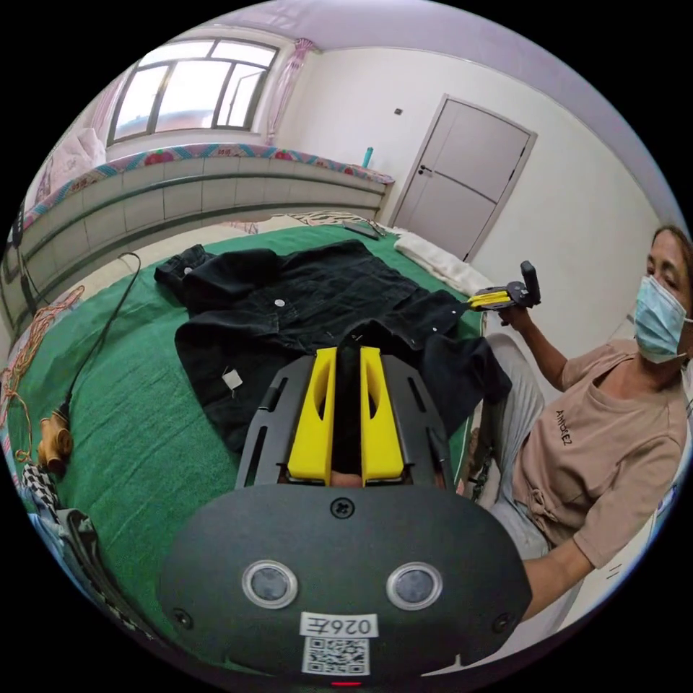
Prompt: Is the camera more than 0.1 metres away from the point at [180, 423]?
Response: Yes

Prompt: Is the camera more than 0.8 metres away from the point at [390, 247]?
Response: Yes

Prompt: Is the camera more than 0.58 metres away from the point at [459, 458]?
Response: No

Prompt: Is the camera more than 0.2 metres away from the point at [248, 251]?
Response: Yes

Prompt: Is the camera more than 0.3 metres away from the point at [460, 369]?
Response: Yes

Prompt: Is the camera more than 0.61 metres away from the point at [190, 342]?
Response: No

